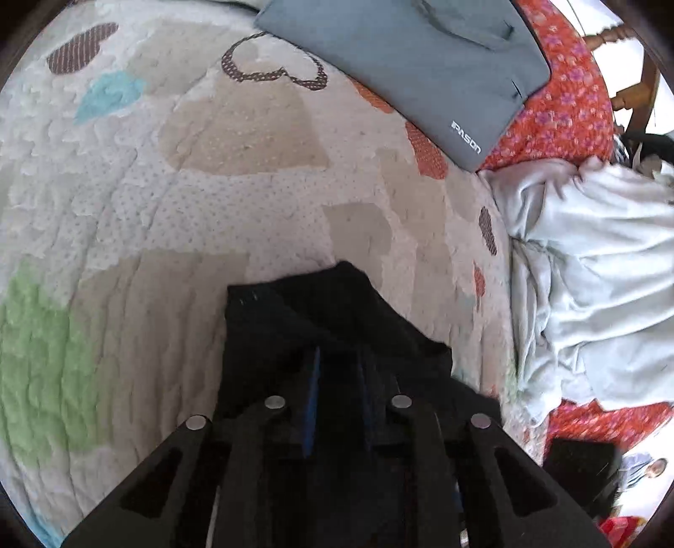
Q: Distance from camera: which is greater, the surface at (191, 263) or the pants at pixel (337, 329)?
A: the pants at pixel (337, 329)
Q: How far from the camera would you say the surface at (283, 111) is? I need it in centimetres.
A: 16.0 centimetres or so.
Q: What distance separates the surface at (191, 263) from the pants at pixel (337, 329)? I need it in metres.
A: About 0.081 metres, straight-line.
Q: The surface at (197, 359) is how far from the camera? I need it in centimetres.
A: 9.9 centimetres.
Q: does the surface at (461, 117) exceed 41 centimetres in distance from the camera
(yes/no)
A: No
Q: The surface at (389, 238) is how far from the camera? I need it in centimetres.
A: The camera is 19.5 centimetres from the surface at (389, 238).
